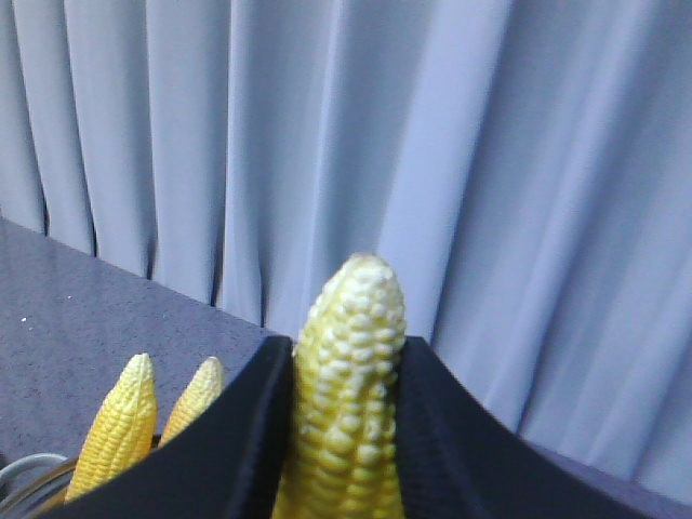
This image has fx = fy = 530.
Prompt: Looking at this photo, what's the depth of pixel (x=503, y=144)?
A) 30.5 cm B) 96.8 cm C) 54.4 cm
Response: C

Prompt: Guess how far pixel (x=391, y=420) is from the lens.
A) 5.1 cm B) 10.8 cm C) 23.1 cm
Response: B

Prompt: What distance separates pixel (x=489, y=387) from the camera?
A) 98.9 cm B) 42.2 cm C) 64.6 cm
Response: C

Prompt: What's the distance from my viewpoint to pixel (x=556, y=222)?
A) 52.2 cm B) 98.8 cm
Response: A

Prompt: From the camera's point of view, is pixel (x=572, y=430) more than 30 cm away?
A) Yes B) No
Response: A

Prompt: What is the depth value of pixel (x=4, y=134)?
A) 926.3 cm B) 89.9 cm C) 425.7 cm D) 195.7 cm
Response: B

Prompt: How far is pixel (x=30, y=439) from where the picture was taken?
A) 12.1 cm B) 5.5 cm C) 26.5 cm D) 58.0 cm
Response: D

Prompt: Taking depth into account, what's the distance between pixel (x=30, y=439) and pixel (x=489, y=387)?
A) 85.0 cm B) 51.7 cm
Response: B

